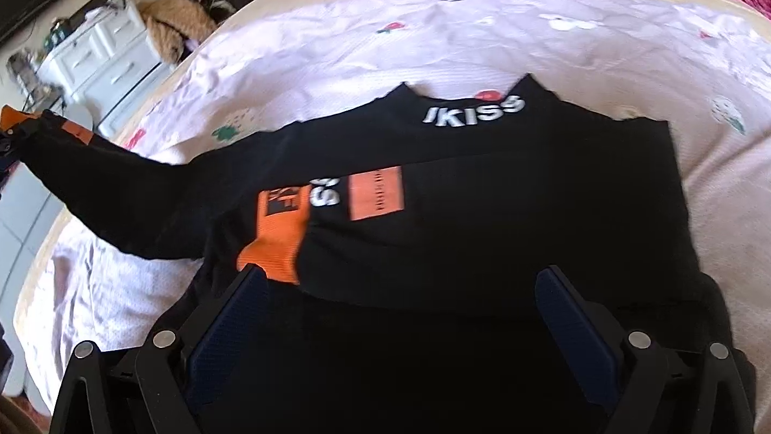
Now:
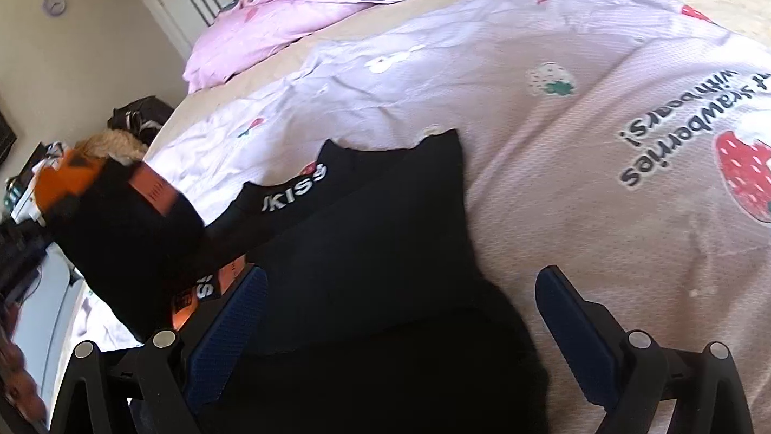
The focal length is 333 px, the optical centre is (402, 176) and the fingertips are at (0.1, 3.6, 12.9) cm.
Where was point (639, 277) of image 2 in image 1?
out of view
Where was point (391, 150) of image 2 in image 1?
[596, 113]
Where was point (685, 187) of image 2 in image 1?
out of view
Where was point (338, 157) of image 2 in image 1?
[538, 97]
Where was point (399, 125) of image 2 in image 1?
[591, 91]
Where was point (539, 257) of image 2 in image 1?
[731, 269]
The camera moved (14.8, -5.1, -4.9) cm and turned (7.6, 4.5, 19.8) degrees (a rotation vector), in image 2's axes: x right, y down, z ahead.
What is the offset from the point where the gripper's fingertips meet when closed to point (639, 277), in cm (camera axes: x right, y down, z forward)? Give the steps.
Match in image 1: out of view, so can't triangulate
Estimated depth ≈ 15.8 cm
Right of the camera ≈ 14.5 cm
Down from the camera ≈ 6.1 cm
From the fingertips = (right, down, depth) − fingertips = (14.5, 6.1, 15.8) − (0.1, 3.6, 12.9) = (14.4, 2.5, 2.9) cm
Between the fingers? no
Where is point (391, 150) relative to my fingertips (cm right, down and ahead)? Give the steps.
Match in image 1: (596, 113)
Lens distortion: too large to triangulate
Estimated depth ≈ 34.0 cm
Right of the camera = (x − centre x) × depth ÷ focal length = (391 − 402) × 34.0 ÷ 333 = -1.1 cm
Down from the camera = (y − centre y) × depth ÷ focal length = (150 − 176) × 34.0 ÷ 333 = -2.7 cm
From the fingertips = (right, down, depth) − fingertips = (-1.1, -2.7, 34.0) − (0.1, 3.6, 12.9) = (-1.2, -6.3, 21.1) cm
Between the fingers? no
